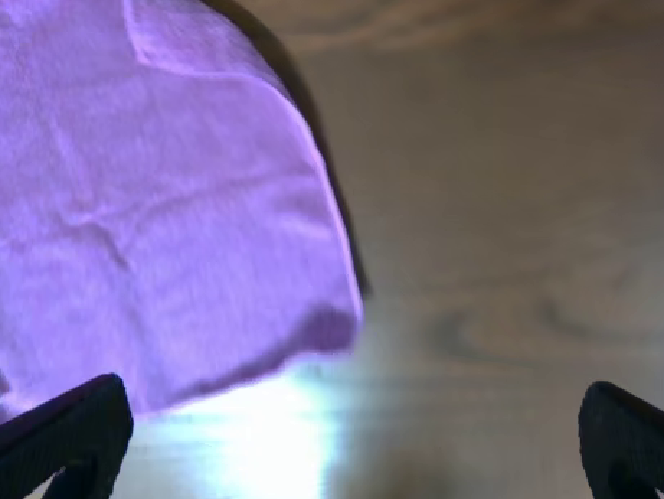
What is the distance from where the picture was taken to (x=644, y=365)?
0.328 m

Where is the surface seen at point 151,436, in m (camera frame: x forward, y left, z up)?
(0.354, 0.134, -0.139)

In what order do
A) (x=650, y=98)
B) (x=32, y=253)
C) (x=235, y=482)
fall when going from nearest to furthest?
(x=650, y=98)
(x=32, y=253)
(x=235, y=482)

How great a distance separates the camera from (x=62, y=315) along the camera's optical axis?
13.37 inches

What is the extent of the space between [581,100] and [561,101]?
1.3 cm

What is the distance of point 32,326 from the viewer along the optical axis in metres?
0.341

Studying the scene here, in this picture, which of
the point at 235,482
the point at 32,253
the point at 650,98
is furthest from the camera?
the point at 235,482

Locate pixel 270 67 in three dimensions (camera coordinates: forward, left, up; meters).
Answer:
(0.307, 0.040, 0.120)

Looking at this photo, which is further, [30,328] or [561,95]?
[30,328]

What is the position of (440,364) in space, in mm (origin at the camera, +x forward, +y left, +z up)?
(335, -78, -82)

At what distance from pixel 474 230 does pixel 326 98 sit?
0.440ft

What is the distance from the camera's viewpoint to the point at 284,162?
31.7 centimetres

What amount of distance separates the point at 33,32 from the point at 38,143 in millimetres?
72

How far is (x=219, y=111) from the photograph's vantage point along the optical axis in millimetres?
313

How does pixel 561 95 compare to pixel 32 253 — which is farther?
pixel 32 253

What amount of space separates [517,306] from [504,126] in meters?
0.125

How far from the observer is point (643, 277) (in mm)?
318

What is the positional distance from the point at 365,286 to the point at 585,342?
0.536 ft

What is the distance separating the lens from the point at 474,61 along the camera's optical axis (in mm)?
300

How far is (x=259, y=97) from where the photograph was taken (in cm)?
31.0

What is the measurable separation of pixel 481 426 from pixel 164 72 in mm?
332

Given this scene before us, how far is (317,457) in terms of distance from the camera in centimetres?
35.0

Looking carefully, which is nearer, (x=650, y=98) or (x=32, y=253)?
(x=650, y=98)
